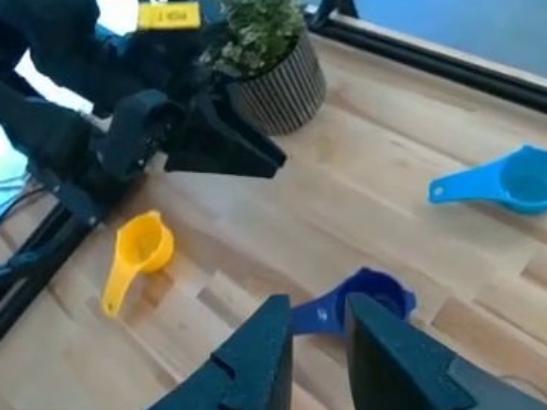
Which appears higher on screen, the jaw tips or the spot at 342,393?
The jaw tips.
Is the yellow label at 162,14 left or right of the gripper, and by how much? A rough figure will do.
Left by 87 mm.
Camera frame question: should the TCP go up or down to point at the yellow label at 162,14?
Up.
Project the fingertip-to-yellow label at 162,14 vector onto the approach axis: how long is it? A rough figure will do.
267 mm.
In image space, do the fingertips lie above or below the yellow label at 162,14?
Below.
